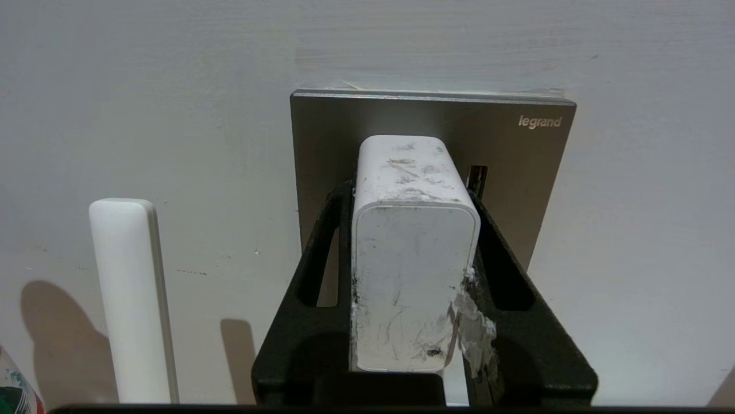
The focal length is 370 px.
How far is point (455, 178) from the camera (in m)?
0.098
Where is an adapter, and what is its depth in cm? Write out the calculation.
Position in the image: (413, 253)
Edges: (351, 252), (474, 256)
Size in the image = √((474 - 351)² + (256 - 252)²) = 123 px
Real size ≈ 3.0 cm
Depth = focal length · real size / size in the image = 370 · 3.0 / 123 = 9.0 cm
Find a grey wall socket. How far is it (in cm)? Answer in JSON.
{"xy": [516, 149], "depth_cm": 12.2}
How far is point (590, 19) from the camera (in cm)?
11.3
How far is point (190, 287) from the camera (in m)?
0.165
